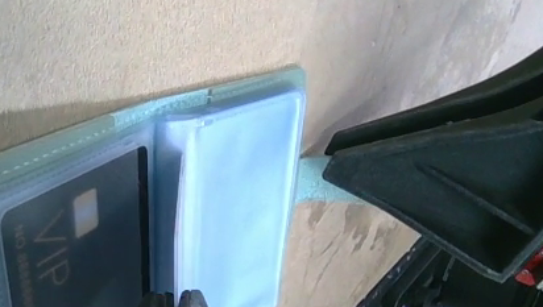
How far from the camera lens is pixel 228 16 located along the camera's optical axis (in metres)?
0.184

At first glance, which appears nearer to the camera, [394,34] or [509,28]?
[394,34]

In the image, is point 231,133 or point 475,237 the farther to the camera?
point 475,237

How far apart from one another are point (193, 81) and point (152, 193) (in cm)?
3.9

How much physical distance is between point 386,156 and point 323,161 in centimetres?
2.9

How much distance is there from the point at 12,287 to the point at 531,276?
0.630ft

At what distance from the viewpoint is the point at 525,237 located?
0.222 metres

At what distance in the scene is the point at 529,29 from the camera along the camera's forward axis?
51.1 centimetres

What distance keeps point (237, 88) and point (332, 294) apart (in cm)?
17.6

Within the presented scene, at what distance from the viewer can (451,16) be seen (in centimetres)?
34.9

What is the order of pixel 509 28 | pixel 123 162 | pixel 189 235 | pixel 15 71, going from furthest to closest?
pixel 509 28, pixel 189 235, pixel 123 162, pixel 15 71

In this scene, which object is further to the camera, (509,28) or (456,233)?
(509,28)

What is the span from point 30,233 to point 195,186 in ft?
0.192

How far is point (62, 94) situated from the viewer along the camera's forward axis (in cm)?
13.9

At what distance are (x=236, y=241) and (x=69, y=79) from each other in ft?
0.283

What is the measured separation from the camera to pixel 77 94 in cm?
14.3

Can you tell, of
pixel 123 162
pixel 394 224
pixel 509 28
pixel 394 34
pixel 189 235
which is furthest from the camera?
pixel 509 28

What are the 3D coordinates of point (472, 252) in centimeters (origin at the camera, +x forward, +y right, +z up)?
(23.1, 7.9, -4.0)

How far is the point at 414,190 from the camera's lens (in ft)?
0.755

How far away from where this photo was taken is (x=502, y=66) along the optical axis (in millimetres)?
477

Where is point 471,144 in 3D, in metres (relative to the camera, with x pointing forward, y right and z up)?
(0.217, 0.072, 0.003)

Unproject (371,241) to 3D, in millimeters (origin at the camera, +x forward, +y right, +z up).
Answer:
(355, 60, -55)

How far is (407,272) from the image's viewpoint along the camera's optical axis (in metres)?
0.418
